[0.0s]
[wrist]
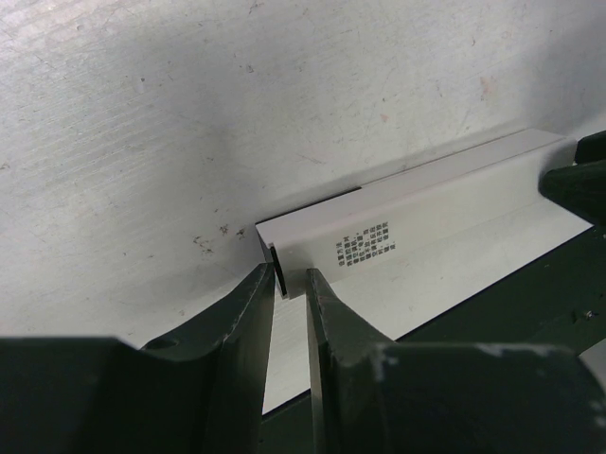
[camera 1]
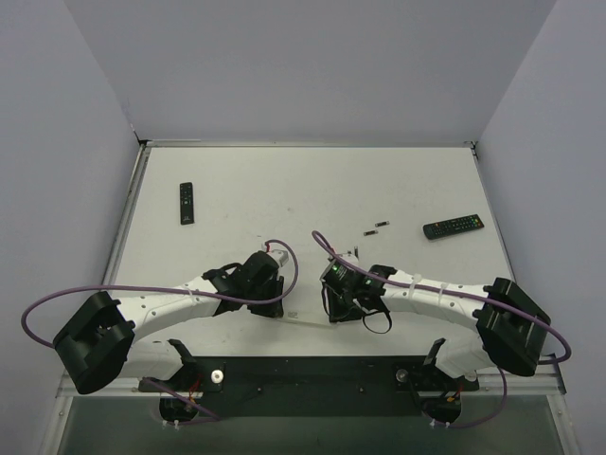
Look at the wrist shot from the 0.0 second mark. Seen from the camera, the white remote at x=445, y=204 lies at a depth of 15.6 cm.
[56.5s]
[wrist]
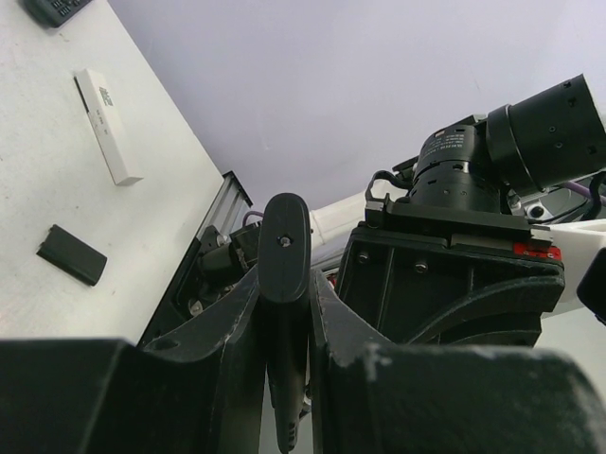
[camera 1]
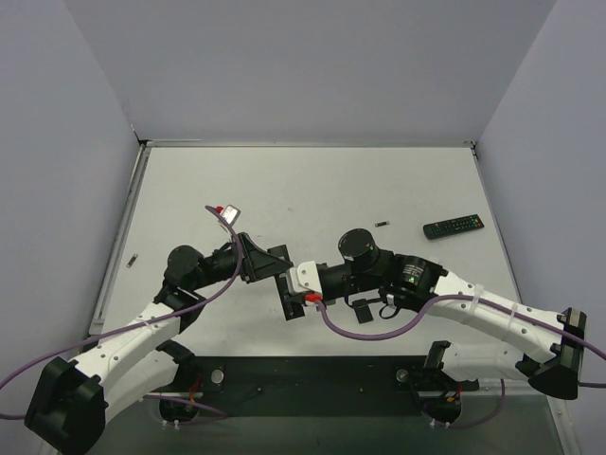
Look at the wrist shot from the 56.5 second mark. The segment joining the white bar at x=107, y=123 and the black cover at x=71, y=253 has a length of 18.8 cm.
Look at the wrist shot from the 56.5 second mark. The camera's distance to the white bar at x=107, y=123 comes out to 46.5 cm.
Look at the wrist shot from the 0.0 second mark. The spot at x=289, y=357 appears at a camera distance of 20.2 cm.
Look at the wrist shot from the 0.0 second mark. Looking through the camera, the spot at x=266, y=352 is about 12.9 cm away.
